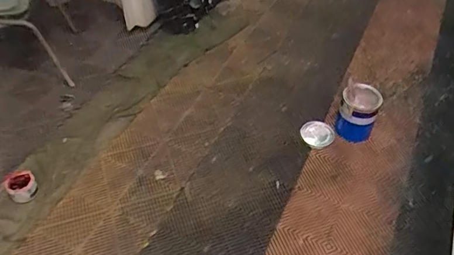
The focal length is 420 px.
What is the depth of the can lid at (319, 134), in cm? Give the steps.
Endpoints: (300, 134), (335, 134)
Actual size ≈ 16.2 cm
Apparent size = 335 - 300 = 35 px
Distance from the camera = focal length · actual size / apparent size = 420 · 16.2 / 35 = 194.4 cm
